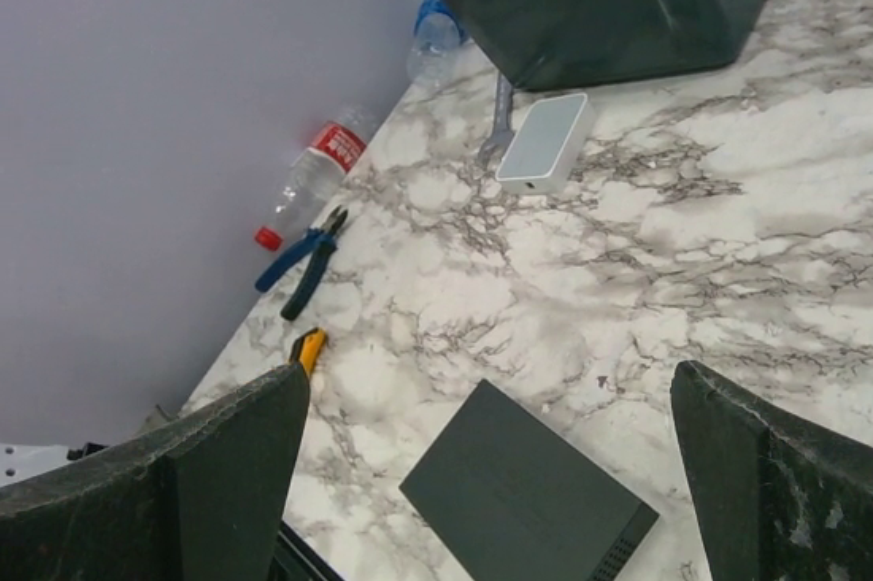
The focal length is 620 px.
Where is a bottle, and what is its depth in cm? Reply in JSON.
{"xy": [335, 150], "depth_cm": 81.0}
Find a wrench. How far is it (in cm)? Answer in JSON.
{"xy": [500, 137], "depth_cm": 65.8}
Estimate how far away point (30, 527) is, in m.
0.066
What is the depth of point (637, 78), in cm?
57.6
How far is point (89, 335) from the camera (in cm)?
69.7
